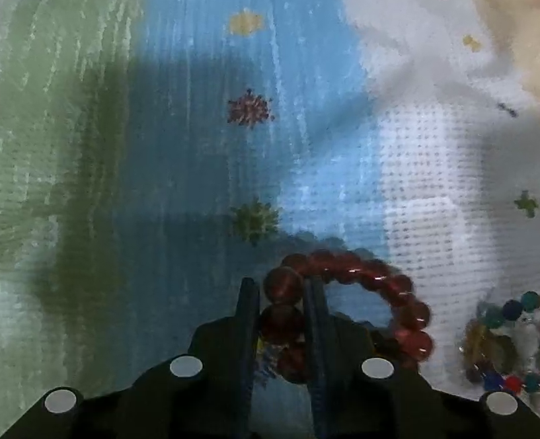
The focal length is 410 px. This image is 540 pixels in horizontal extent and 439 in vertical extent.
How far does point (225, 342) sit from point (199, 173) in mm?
96

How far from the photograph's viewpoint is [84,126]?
173 mm

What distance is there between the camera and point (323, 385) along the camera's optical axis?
78 millimetres

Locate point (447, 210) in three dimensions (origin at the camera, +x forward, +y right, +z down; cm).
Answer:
(17.6, 8.2, -0.3)

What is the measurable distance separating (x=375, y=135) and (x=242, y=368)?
0.133m

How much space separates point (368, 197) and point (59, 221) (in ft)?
0.442

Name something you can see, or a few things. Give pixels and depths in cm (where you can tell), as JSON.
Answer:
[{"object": "red bead bracelet", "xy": [373, 285]}, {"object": "cloth", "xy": [22, 100], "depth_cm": 17.3}]

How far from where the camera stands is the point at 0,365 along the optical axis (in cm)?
13.4

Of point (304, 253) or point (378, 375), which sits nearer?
point (378, 375)

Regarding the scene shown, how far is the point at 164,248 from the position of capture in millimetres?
161

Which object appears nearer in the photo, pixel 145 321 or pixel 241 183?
pixel 145 321

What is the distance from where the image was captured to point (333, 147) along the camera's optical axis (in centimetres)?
17.8

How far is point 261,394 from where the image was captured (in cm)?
14.9

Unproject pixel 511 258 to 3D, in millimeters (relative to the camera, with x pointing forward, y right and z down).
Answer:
(173, 118, 21)

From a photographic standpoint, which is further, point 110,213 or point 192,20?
point 192,20

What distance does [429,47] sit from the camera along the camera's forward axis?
20.9 centimetres

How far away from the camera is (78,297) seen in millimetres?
150

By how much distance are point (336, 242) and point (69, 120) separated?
0.136 metres
